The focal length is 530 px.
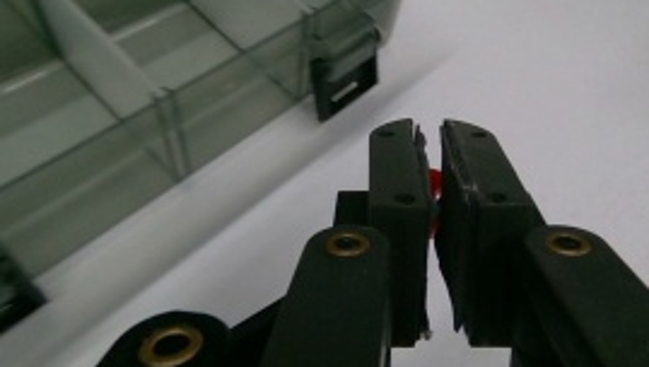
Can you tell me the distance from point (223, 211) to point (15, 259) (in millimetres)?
52

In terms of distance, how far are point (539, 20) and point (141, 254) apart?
18.6cm

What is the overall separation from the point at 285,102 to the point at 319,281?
118 millimetres

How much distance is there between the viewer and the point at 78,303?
0.14 metres

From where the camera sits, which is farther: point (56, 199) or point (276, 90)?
point (276, 90)

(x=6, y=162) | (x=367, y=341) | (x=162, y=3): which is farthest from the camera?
(x=162, y=3)

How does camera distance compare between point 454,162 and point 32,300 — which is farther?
point 32,300

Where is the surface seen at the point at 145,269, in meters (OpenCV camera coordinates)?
(-0.048, 0.023, 0.151)

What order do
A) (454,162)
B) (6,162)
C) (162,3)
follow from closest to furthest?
1. (454,162)
2. (6,162)
3. (162,3)

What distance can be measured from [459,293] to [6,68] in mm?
160

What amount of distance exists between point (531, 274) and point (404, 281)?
0.83 inches

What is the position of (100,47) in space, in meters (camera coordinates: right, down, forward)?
(-0.058, -0.036, 0.144)

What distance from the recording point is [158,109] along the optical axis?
0.13 meters

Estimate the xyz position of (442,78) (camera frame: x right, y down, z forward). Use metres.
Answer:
(0.046, -0.041, 0.199)

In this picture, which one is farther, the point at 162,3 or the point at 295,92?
the point at 162,3

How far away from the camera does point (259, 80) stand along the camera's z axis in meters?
0.15

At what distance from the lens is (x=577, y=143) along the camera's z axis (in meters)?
0.19

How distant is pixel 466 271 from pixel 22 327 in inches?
4.55

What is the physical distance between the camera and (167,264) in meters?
0.15

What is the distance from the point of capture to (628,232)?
0.564 ft

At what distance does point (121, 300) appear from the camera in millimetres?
146

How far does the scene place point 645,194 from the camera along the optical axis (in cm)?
18.1

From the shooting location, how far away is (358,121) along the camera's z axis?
18.4cm
